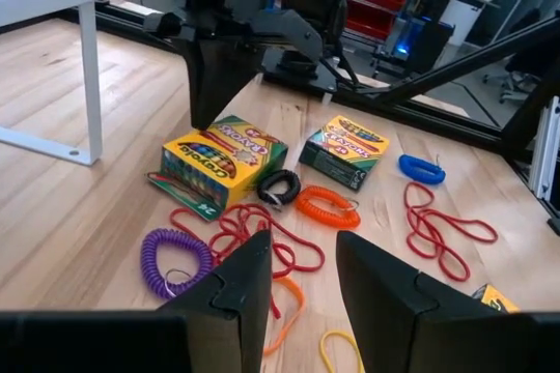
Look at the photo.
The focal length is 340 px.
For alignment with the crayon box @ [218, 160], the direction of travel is left.
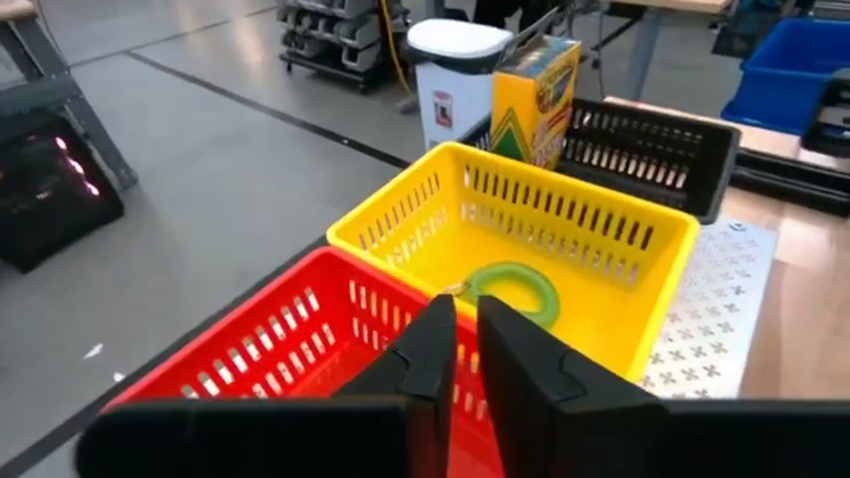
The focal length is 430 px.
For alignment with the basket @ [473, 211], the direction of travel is right.
